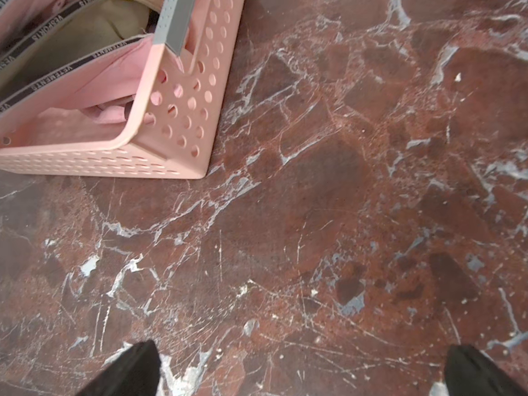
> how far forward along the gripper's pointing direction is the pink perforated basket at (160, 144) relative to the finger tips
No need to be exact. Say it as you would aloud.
five inches
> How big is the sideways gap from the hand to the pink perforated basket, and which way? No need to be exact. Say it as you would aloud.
four inches to the left
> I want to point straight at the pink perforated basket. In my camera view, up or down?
up
